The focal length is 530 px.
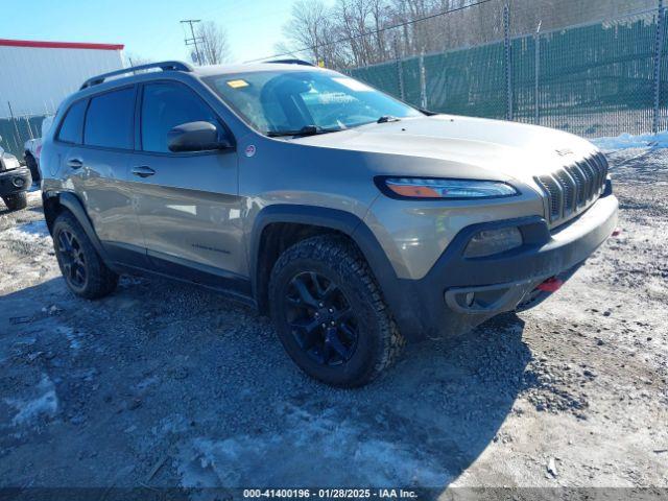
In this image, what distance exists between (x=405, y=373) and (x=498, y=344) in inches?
24.6

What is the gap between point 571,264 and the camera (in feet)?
8.43

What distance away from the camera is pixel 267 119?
3209 millimetres

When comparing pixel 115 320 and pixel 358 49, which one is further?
pixel 358 49

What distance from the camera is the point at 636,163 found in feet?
26.8

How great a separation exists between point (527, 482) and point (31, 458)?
2.37m

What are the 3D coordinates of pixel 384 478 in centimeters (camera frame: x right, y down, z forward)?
(21, 97, 223)

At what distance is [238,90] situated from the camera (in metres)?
3.38

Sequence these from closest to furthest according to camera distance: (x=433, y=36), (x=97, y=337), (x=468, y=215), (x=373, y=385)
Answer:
(x=468, y=215), (x=373, y=385), (x=97, y=337), (x=433, y=36)

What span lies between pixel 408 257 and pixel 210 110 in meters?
1.66

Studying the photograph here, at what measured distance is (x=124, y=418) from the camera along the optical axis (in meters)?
2.91

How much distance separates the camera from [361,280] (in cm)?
260

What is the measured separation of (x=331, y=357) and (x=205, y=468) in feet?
2.87

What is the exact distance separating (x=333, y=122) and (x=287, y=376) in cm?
162

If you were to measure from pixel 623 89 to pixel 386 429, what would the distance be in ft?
36.1

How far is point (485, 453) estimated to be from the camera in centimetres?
234

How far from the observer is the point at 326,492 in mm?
2203

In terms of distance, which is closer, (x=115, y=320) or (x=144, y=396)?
(x=144, y=396)

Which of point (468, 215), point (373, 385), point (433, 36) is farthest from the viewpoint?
point (433, 36)

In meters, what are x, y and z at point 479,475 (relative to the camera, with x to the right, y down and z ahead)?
(0.61, 0.94, 2.21)

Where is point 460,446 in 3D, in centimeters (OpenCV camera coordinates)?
(58, 89, 240)

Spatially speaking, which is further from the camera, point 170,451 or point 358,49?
point 358,49

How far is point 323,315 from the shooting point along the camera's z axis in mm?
2846
